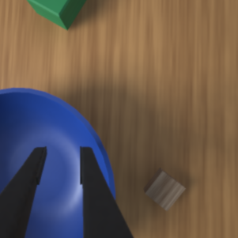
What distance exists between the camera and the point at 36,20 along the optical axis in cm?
14.6

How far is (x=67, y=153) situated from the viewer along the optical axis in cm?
14.5

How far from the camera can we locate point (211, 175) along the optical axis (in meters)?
0.151

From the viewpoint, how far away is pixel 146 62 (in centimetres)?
14.9

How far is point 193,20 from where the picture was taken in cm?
14.9

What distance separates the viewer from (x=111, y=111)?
14.9cm

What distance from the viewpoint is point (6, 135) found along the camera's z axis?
141 mm

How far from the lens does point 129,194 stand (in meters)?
0.151

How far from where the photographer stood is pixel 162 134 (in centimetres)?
15.0
